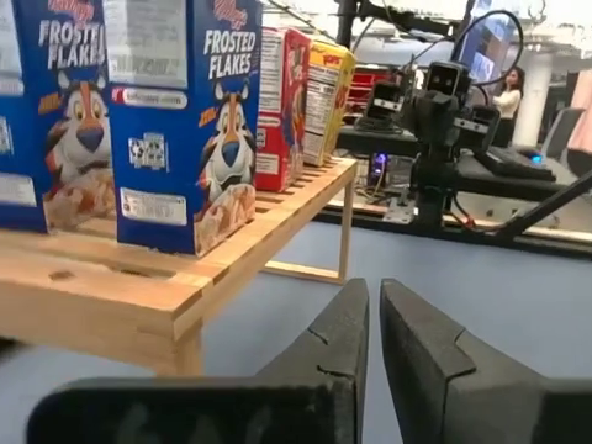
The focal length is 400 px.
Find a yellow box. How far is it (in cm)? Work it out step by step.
Location: (332, 61)
Edges: (325, 160), (333, 44)
Span in pixels = √((333 − 325)² + (160 − 44)²) = 116 px
Physical span ≈ 11.6 cm
Depth = focal length × physical span ÷ span in pixels = 400 × 11.6 ÷ 116 = 40.0 cm
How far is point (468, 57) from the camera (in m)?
1.014
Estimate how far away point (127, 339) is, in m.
0.151
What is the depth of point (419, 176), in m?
0.734
